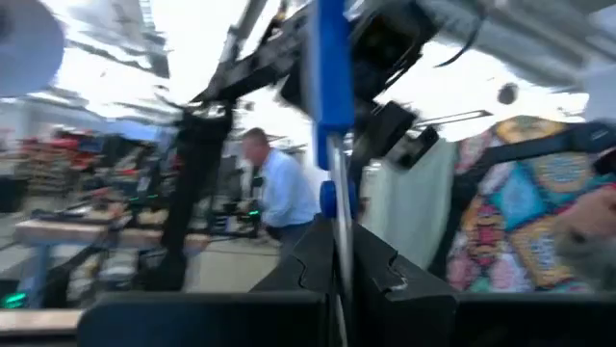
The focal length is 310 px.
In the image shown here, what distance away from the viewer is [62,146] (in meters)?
3.917

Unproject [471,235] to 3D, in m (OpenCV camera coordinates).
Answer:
(1.211, 0.446, 2.332)

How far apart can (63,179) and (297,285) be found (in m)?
4.925

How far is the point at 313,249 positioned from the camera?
3.05 inches

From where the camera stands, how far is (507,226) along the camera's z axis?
2073 millimetres

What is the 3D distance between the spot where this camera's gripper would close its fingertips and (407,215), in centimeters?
300.6

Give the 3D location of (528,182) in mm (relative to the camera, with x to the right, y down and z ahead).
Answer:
(1451, 42, 2049)

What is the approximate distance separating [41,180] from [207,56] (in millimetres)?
2602

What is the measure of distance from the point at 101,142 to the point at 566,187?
4.679m

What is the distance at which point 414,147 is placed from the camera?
0.983ft

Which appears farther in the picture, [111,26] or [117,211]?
[111,26]

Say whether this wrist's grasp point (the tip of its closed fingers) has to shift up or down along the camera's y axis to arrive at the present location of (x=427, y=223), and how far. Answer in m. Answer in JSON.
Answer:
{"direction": "down", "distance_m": 0.412}

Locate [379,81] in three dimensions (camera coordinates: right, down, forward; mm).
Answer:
(59, -80, 264)

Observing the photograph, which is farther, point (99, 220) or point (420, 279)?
point (99, 220)

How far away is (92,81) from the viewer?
391.2 cm

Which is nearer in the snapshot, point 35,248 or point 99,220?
point 35,248

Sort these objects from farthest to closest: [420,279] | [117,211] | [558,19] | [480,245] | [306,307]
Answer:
[558,19] > [480,245] > [117,211] > [420,279] > [306,307]

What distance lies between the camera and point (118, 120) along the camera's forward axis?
13.191 ft

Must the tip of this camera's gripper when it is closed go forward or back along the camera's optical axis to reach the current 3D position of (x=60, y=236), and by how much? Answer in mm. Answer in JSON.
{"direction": "forward", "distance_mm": 1244}

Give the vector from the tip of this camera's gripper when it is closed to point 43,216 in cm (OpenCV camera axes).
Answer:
(-129.1, 17.4, 137.5)

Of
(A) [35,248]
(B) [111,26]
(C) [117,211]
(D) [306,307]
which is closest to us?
(D) [306,307]

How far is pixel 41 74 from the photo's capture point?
379 millimetres

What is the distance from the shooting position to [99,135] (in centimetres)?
393.0

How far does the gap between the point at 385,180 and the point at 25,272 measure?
2702 mm

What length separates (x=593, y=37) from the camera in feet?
8.872

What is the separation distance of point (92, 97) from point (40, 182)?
123.5 cm

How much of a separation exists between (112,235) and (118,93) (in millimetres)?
3302
